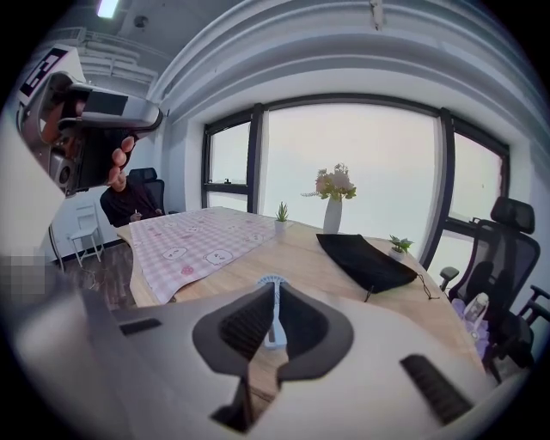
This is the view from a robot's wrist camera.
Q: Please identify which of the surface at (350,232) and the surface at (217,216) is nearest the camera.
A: the surface at (217,216)
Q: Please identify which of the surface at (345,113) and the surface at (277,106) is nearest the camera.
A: the surface at (345,113)
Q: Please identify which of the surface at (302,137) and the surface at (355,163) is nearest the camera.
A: the surface at (355,163)
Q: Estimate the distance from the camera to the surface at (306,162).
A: approx. 1074 millimeters
